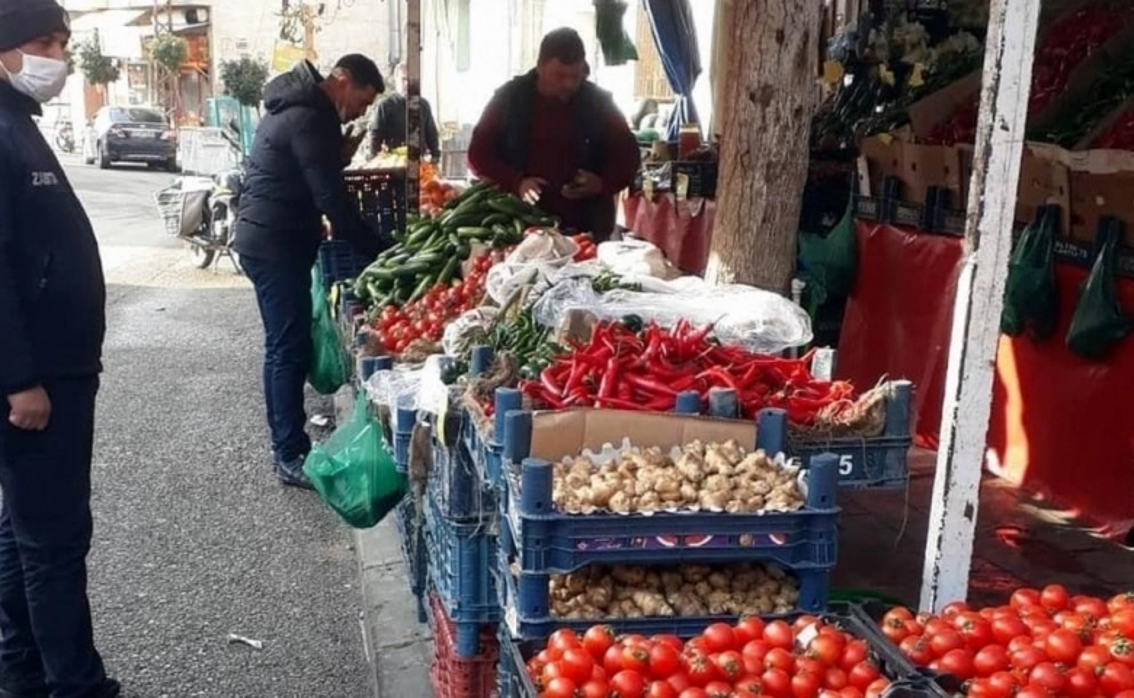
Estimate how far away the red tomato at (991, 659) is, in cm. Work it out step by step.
Edges: (973, 660), (1009, 660)
Real size ≈ 7.9 cm
Apparent size = 1009 − 973 = 36 px
Focal length ≈ 1170 px
Distance = focal length × real size ÷ apparent size = 1170 × 7.9 ÷ 36 = 256.8 cm
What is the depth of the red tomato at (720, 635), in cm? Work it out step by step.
Edges: (701, 636), (736, 637)
Real size ≈ 7.9 cm
Apparent size = √((736 − 701)² + (637 − 636)²) = 35 px
Distance = focal length × real size ÷ apparent size = 1170 × 7.9 ÷ 35 = 264.1 cm
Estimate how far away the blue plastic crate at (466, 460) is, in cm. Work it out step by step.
Edges: (469, 415), (458, 523)
Real size ≈ 32.5 cm
Apparent size = √((469 − 458)² + (523 − 415)²) = 109 px
Distance = focal length × real size ÷ apparent size = 1170 × 32.5 ÷ 109 = 348.9 cm
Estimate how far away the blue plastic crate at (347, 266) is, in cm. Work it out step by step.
Edges: (324, 280), (371, 260)
Real size ≈ 30.0 cm
Apparent size = √((371 − 324)² + (280 − 260)²) = 51 px
Distance = focal length × real size ÷ apparent size = 1170 × 30.0 ÷ 51 = 688.2 cm
